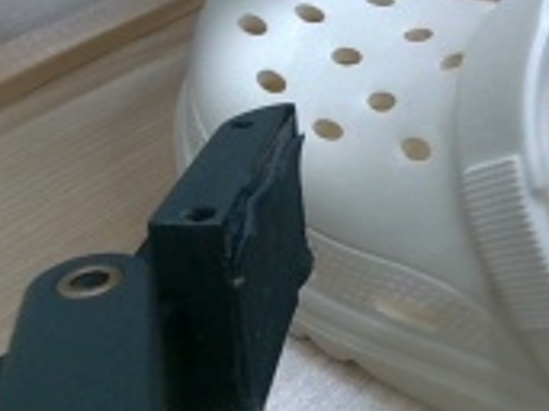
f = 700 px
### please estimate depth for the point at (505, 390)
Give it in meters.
Maybe 0.175 meters.

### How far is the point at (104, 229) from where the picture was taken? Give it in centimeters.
It's roughly 24.9 centimeters from the lens.

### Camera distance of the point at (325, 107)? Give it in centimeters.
Roughly 19.0 centimeters from the viewpoint.

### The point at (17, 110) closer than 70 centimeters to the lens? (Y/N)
Y

